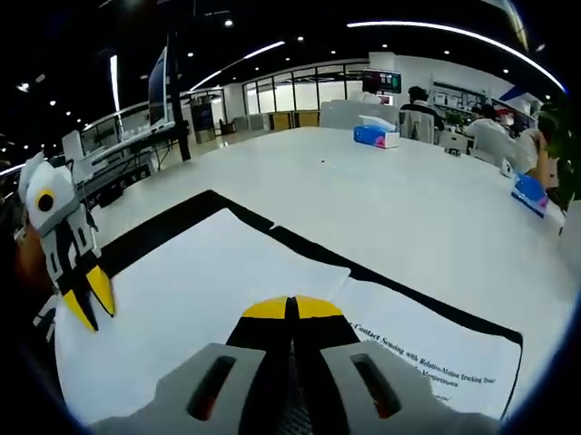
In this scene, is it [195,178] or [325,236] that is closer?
[325,236]

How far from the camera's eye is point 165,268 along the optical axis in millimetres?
160

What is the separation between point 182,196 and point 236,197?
125 millimetres

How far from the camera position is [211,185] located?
35.2 centimetres

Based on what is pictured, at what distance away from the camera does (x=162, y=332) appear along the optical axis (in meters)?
0.098

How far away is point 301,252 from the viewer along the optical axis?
17.4 centimetres

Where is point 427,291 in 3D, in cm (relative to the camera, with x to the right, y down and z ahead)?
(11.0, 6.3, 11.7)

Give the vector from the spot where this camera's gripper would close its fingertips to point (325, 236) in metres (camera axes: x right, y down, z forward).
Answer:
(0.024, -0.033, 0.067)

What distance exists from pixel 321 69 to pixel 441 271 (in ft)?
20.414

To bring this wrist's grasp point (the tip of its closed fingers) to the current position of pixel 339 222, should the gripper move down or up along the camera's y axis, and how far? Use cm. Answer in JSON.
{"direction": "up", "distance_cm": 4.6}

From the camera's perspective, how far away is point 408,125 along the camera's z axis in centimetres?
152.1

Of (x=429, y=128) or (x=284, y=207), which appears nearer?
(x=284, y=207)

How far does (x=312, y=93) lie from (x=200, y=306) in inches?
242.43

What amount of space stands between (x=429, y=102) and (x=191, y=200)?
16.333 feet

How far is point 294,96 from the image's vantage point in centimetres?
514.2

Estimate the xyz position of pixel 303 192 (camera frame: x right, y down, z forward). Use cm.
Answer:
(1.8, -3.3, 28.7)

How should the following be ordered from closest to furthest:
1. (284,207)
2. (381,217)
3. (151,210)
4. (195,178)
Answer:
1. (381,217)
2. (284,207)
3. (151,210)
4. (195,178)

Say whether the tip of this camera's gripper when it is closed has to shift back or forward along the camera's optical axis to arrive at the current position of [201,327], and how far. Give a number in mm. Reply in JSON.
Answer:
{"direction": "back", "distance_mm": 21}

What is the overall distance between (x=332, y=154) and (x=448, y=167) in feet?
1.111

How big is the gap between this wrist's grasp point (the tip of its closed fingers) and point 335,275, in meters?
0.028

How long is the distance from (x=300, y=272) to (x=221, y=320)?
7.3 centimetres

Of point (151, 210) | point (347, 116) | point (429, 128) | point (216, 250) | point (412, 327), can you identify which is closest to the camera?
point (412, 327)

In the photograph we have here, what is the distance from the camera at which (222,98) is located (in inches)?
198.65

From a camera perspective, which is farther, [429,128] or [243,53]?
[243,53]

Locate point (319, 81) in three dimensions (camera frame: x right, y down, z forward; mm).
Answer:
(825, -4013, 4664)

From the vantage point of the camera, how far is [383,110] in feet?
2.660

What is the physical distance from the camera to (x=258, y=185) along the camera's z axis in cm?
32.5
